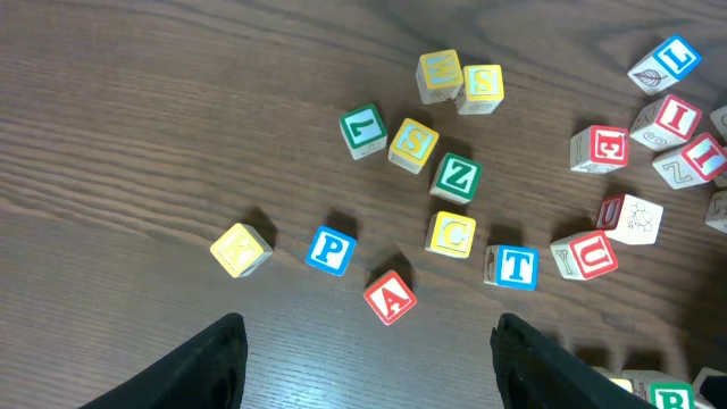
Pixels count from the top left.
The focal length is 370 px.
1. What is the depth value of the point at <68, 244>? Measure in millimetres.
307 millimetres
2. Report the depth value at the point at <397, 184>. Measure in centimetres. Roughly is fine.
31 centimetres
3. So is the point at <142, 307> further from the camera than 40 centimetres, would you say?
nope
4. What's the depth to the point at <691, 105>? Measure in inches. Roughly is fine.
11 inches
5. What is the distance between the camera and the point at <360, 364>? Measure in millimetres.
293 millimetres
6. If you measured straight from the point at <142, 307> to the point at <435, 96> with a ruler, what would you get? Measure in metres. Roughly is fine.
0.30 metres
